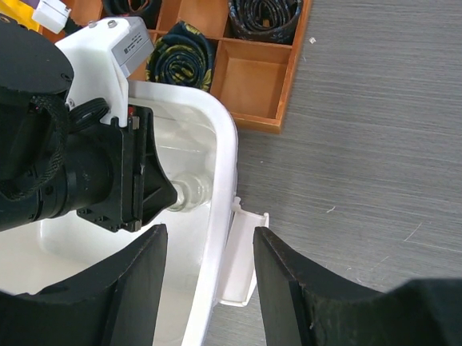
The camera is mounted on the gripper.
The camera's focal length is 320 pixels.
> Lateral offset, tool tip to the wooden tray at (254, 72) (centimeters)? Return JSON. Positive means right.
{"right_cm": 5.4}
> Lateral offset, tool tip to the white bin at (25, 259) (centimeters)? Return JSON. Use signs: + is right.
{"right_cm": -28.4}
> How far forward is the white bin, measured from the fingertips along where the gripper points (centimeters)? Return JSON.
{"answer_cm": 14.6}
